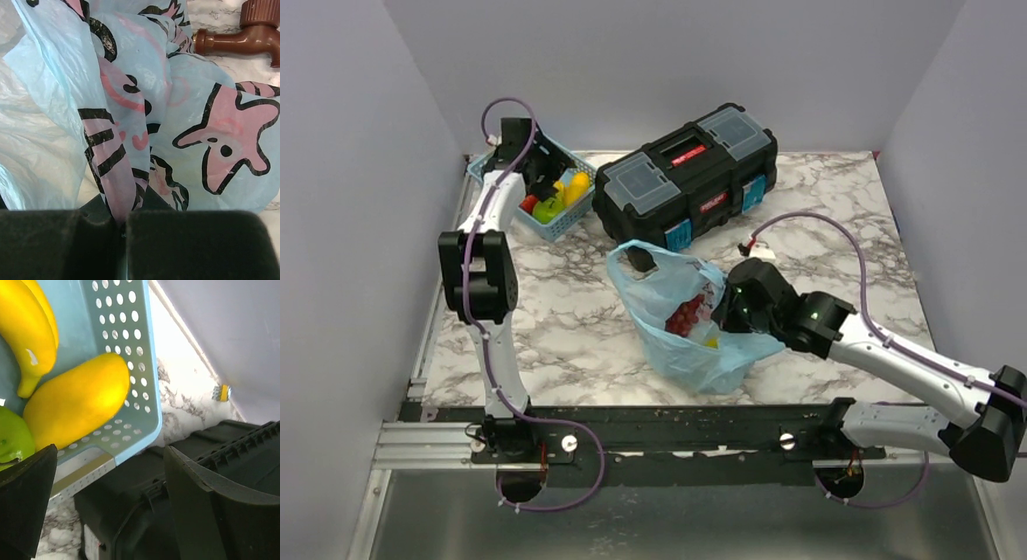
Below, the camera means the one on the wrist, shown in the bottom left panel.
Q: How far forward until the jaws are level with the smooth yellow banana near (19,320) in millimeters? Just the number.
A: 58
Q: from the fingertips, is the perforated light-blue plastic basket near (124,338) under 70 mm away
True or false?
A: False
Q: how far left or right do the fingers have to go to be in line with the smooth yellow banana near (19,320)
Measure in millimeters. Just the number. Use signs: + is right.
A: -56
